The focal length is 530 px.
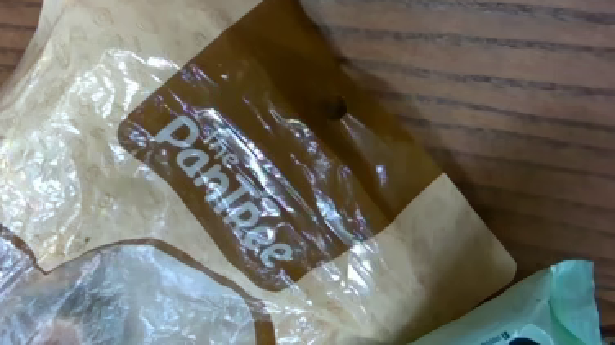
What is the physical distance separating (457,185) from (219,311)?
83mm

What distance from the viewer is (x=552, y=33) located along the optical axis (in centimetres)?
14.6

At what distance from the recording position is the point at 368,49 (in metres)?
0.15

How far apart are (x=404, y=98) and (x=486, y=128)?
0.080 ft

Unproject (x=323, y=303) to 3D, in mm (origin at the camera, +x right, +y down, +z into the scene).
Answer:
(4, 40, 165)

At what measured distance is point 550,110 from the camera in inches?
6.04

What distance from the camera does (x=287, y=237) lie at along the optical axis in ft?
0.50

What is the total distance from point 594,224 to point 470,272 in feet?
0.12

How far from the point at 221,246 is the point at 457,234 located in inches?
2.70

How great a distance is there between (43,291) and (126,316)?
0.092 feet

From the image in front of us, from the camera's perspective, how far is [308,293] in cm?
16.3

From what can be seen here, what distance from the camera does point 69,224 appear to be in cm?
15.3

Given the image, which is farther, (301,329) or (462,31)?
(301,329)

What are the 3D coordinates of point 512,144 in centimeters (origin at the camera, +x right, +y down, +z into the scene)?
(5.7, -0.8, 15.8)

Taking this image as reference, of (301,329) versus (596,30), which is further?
(301,329)

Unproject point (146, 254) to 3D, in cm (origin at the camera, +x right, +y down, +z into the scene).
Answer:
(-5.0, 2.6, 16.1)

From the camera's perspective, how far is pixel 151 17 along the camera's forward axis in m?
0.13

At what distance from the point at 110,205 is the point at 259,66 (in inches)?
2.38

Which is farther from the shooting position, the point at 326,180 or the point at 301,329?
the point at 301,329

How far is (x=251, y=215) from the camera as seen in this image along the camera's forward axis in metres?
0.15

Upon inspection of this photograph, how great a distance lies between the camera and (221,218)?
0.15 m
